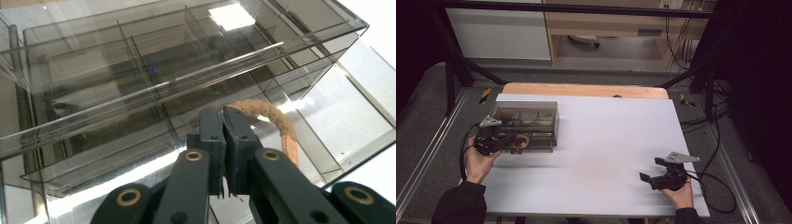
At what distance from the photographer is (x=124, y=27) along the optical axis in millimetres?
236

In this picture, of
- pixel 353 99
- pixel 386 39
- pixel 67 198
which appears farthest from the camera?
pixel 386 39

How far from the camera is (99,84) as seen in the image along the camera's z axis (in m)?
0.22

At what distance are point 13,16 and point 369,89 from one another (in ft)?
1.52

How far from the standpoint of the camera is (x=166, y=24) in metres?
0.25

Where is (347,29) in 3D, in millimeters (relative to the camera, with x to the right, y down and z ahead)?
(104, -58, 141)

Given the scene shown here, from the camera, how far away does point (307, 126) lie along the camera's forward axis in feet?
0.72

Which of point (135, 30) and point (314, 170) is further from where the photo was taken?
point (135, 30)

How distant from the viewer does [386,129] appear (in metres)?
0.23

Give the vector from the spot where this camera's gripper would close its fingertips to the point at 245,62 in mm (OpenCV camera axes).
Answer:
(18, -36, 3)

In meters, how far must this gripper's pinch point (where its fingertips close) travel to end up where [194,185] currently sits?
0.06

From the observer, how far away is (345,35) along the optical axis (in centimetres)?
15.4

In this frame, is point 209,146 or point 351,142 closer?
point 209,146

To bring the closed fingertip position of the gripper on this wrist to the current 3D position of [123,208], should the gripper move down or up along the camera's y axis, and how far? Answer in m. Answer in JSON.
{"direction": "down", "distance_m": 0.017}

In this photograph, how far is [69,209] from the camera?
165 mm

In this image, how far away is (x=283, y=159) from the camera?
0.218 ft

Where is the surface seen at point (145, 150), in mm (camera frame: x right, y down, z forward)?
(-50, 36, 191)

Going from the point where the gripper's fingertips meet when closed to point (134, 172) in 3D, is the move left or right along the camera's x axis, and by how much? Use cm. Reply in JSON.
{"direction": "left", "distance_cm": 6.7}

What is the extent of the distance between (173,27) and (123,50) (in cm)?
6.7

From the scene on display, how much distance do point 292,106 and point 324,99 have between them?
44mm

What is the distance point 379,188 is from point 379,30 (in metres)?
0.25

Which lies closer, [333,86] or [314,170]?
[314,170]

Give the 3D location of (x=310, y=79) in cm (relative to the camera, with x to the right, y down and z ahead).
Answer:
(10.6, -3.2, 19.0)

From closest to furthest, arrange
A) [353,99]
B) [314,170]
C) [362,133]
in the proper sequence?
[314,170], [362,133], [353,99]

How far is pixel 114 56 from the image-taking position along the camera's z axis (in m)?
0.23

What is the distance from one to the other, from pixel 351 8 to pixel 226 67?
349 mm

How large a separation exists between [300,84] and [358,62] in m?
0.15
